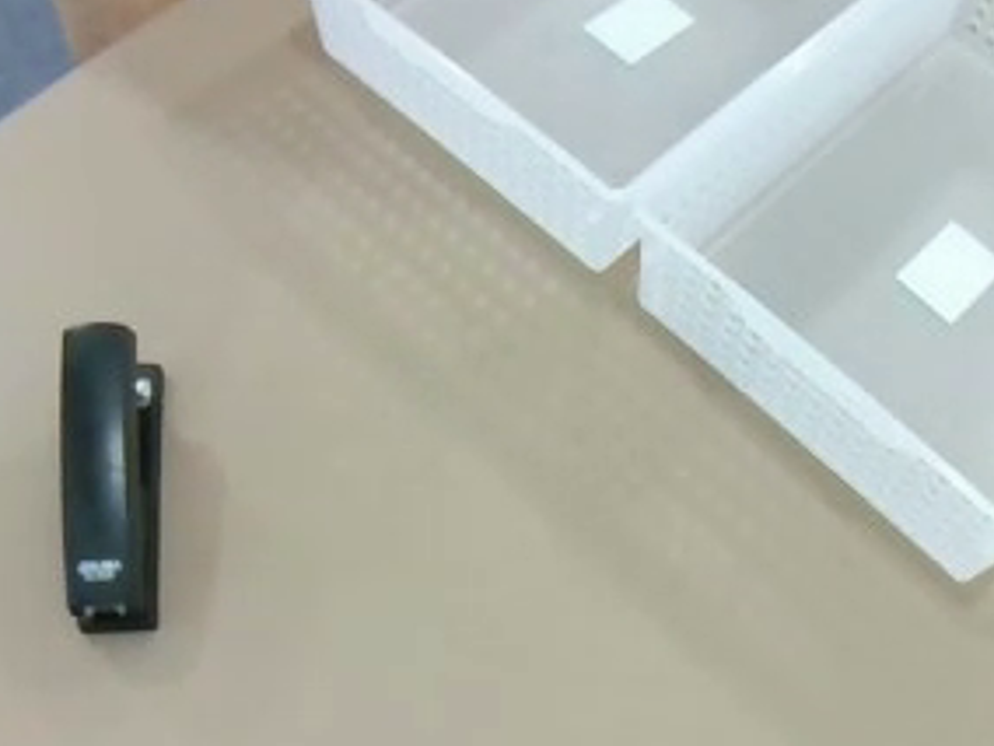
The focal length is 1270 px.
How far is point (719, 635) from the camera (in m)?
0.51
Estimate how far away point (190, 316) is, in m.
0.56
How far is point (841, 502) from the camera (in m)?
0.54
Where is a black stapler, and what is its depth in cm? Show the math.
Pixel: (106, 394)
Edges: (112, 323), (112, 628)
Size in pixels = 628 - 323 = 305 px
True size ~ 12.0 cm
Distance from the camera = focal length * true size / size in pixels = 1270 * 12.0 / 305 = 50.0 cm
